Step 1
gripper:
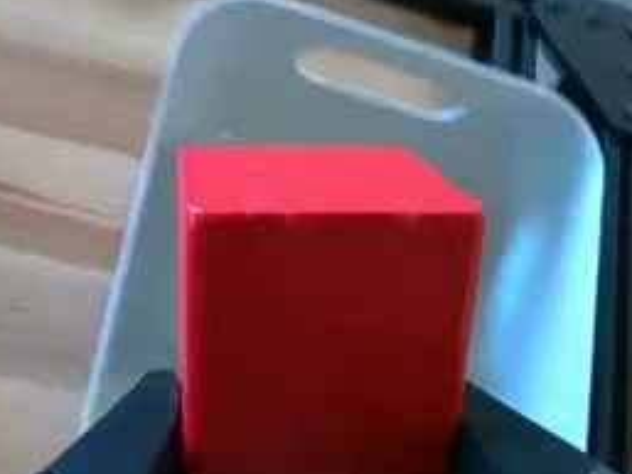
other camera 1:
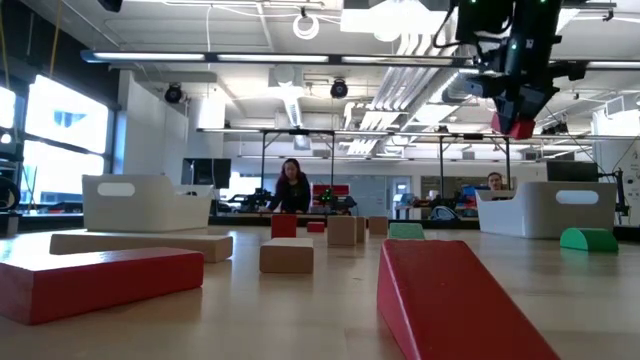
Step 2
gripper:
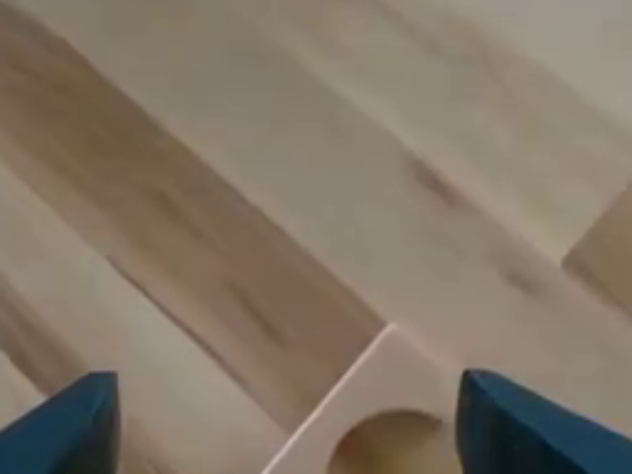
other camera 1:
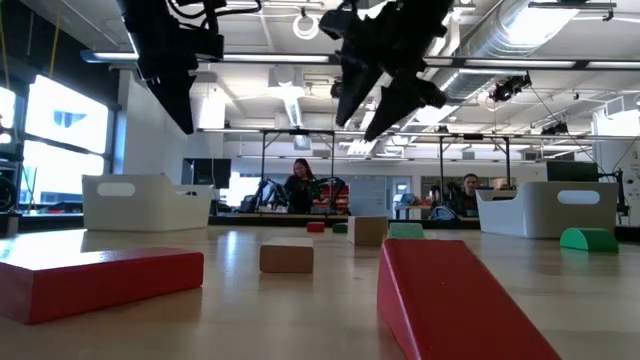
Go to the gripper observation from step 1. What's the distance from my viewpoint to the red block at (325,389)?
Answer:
Looking through the camera, the red block at (325,389) is about 8.3 centimetres away.
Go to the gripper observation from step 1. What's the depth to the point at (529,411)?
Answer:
The distance between the lens and the point at (529,411) is 26.7 centimetres.
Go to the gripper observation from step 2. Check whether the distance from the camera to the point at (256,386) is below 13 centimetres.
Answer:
No
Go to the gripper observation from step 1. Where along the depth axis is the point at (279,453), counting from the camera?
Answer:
The range from the camera to the point at (279,453) is 8.4 centimetres.
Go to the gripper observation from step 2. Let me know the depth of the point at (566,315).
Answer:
Relative to the camera, the point at (566,315) sits at a depth of 23.6 centimetres.
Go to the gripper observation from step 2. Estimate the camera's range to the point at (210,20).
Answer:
The camera sees the point at (210,20) at a depth of 26.3 centimetres.
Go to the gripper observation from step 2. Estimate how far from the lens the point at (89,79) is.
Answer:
From where the picture was taken, the point at (89,79) is about 26.1 centimetres away.
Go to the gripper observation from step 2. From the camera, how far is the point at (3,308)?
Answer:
From where the picture was taken, the point at (3,308) is about 24.6 centimetres away.
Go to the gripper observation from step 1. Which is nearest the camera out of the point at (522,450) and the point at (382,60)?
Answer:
Between the point at (522,450) and the point at (382,60), the one closer to the camera is the point at (522,450).
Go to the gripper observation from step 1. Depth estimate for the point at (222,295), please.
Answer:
Relative to the camera, the point at (222,295) sits at a depth of 7.8 centimetres.
